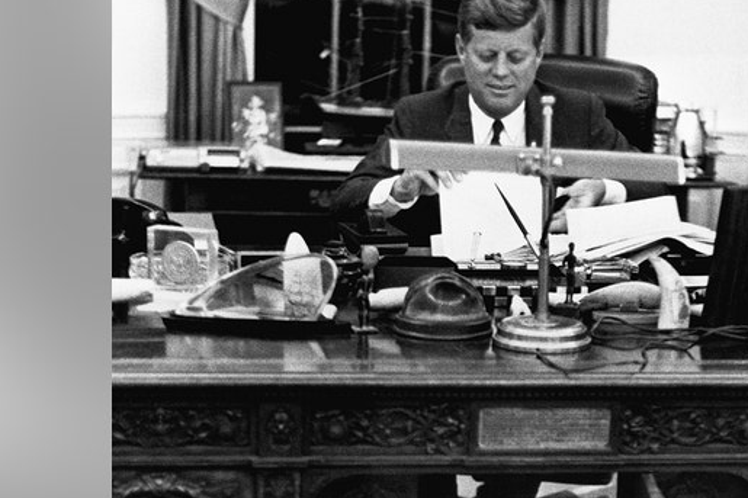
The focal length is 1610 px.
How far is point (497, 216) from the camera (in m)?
3.398
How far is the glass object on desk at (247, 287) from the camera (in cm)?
282.4
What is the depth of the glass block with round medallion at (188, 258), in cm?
306.4
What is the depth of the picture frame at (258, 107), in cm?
553.1
